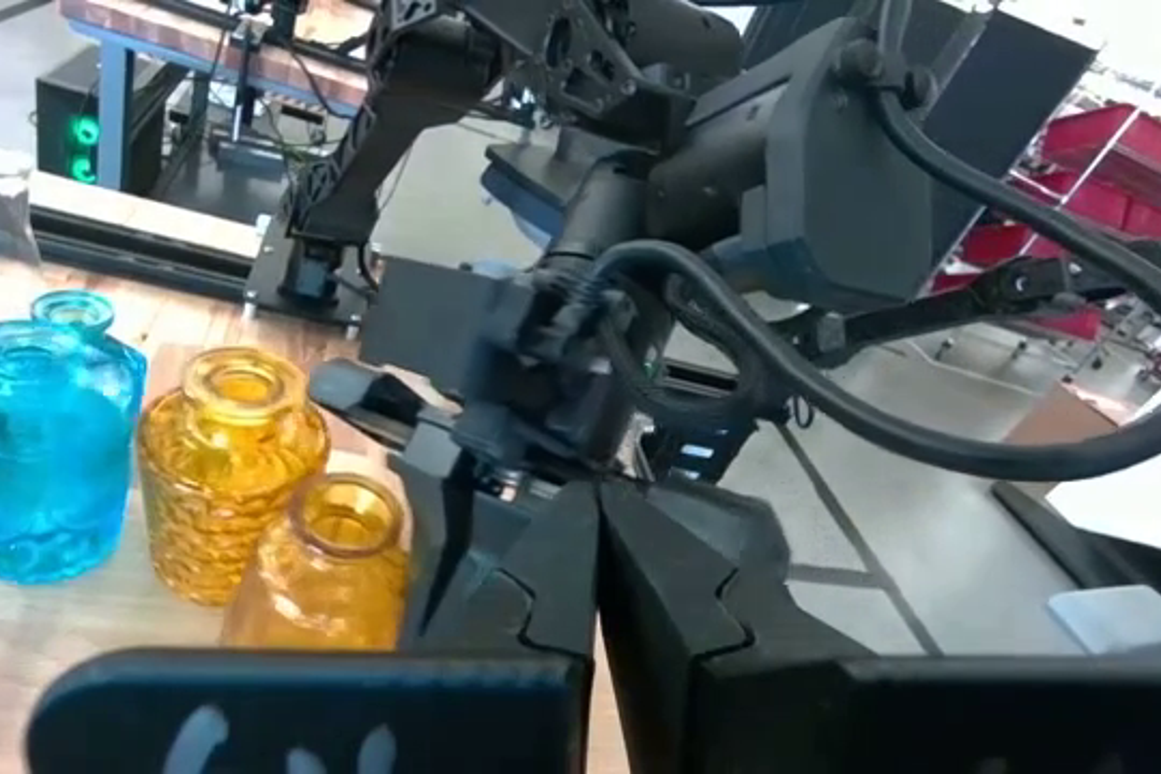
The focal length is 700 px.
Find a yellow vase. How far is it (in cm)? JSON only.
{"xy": [228, 431], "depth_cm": 26.7}
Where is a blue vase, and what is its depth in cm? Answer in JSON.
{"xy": [24, 405], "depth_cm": 24.5}
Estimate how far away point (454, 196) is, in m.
3.105
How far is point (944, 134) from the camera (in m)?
3.461
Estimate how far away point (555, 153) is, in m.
2.678
